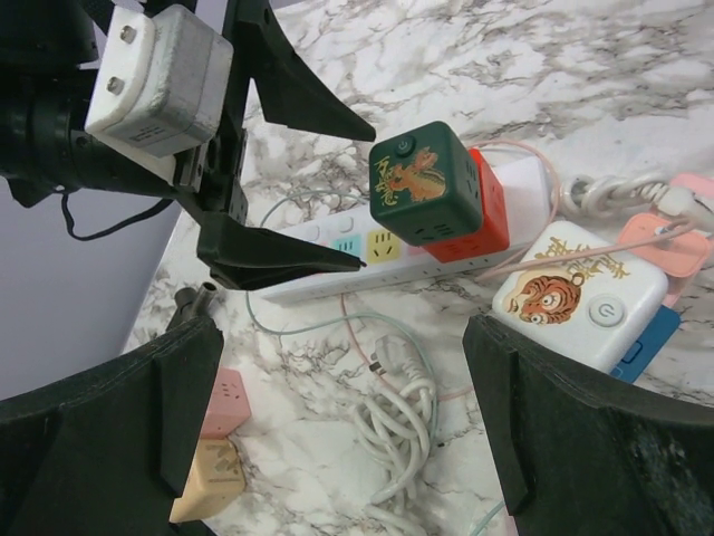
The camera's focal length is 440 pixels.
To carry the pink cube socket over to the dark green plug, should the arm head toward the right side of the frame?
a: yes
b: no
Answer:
a
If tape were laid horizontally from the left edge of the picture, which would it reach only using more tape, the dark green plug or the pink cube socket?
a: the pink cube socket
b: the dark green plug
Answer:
b
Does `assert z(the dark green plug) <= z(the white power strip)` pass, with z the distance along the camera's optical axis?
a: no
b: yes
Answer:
b
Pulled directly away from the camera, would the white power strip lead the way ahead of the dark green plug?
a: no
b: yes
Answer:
b
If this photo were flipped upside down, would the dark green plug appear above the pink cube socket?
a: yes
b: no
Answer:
b
